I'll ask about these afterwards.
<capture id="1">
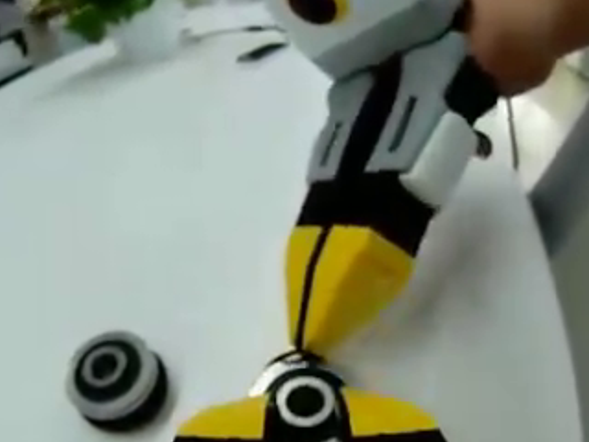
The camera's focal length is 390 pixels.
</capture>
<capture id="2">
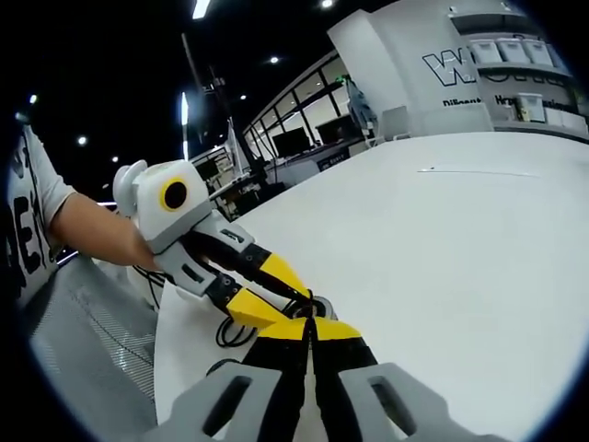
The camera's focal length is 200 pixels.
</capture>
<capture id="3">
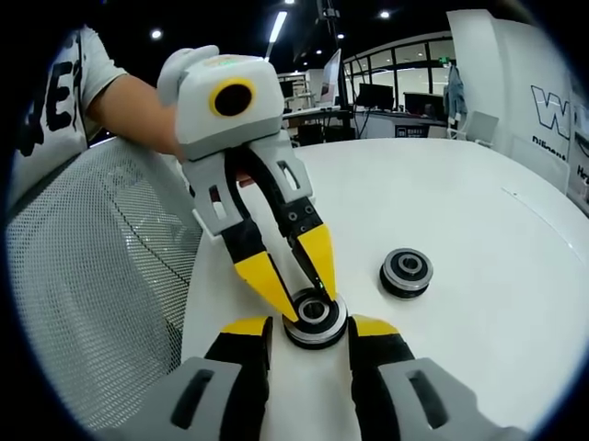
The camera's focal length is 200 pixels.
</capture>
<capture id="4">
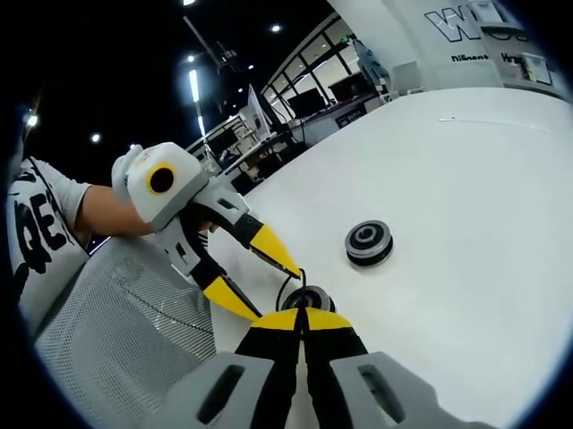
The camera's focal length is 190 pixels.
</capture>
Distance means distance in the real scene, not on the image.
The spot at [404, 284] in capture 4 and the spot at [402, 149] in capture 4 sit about 27.1cm from each other.
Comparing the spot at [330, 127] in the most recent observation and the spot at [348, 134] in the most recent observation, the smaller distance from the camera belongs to the spot at [348, 134] in the most recent observation.
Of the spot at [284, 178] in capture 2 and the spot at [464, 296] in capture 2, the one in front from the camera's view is the spot at [464, 296] in capture 2.
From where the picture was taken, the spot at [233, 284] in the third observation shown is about 16.4cm away.
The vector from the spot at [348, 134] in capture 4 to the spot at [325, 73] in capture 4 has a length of 357.4cm.
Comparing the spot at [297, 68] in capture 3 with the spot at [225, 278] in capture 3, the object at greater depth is the spot at [297, 68] in capture 3.
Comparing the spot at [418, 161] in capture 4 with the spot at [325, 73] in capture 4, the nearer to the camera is the spot at [418, 161] in capture 4.
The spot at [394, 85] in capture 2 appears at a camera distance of 171.4cm.
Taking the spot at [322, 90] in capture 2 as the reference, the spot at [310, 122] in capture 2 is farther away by 61.1cm.
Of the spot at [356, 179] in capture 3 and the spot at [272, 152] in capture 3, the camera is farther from the spot at [356, 179] in capture 3.
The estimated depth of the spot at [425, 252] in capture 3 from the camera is 16.5cm.
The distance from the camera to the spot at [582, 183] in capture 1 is 20.6cm.
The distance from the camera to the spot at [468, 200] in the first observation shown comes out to 24.0cm.
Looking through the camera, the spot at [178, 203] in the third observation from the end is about 14.3cm away.
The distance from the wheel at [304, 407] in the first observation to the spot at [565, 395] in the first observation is 11.2cm.
